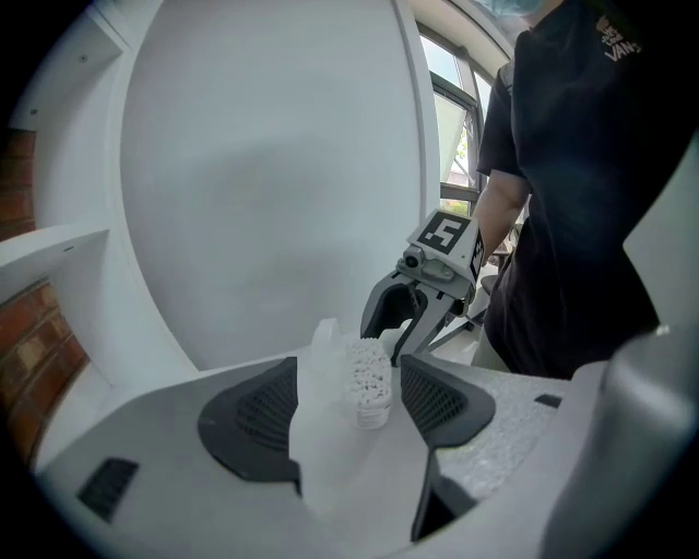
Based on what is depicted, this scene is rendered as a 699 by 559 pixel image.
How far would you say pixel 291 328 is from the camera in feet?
1.92

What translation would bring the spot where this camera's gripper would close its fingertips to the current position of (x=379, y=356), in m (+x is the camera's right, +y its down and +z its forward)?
(0.019, 0.021, 0.039)

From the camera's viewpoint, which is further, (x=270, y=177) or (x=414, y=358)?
(x=270, y=177)

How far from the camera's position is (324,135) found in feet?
1.31

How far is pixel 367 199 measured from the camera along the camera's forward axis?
1.740 ft

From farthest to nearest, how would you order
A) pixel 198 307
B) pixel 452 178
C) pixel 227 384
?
pixel 452 178
pixel 198 307
pixel 227 384

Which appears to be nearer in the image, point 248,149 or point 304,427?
point 304,427

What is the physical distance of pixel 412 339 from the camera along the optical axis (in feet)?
0.53

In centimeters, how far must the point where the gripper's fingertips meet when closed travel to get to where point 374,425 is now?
10.0

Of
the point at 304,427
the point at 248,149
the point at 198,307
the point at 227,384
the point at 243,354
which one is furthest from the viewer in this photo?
the point at 243,354

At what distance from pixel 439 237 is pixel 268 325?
0.59 meters

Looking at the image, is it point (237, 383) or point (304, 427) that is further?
point (304, 427)

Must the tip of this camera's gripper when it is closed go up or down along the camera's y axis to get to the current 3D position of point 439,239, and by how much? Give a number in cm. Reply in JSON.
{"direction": "up", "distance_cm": 10.0}

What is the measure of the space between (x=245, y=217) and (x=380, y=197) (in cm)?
44.4

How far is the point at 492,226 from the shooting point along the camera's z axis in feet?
0.79

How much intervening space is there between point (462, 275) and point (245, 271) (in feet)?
1.76

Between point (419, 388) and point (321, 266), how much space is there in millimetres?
512

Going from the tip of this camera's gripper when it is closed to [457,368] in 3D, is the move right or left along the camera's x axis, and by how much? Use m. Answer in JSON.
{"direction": "right", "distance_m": 0.036}

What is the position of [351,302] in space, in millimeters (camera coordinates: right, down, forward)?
(-2, 97, 658)

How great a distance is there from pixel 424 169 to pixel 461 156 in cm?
96.9

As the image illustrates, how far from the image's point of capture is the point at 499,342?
10.32 inches

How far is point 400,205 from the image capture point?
591 millimetres

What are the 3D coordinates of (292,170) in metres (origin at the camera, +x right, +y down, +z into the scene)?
(-0.170, -0.310, 0.408)

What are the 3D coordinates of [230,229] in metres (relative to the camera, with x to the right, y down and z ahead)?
(-0.342, -0.140, 0.398)

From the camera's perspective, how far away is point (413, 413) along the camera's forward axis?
72 mm

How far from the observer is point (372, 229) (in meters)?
0.58

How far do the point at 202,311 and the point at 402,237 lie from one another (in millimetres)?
785
